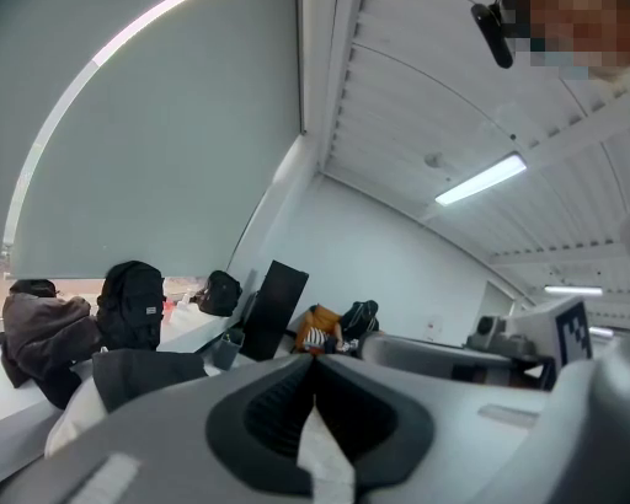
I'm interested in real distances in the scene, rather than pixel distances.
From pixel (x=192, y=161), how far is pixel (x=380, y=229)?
2.86 meters
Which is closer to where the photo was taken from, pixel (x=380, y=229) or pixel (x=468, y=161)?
pixel (x=468, y=161)
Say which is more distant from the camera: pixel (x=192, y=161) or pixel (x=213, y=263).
pixel (x=213, y=263)
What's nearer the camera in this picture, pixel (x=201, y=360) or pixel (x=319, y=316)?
pixel (x=201, y=360)
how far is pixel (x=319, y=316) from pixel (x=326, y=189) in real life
2.08 meters
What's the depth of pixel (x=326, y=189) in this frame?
3.07 meters
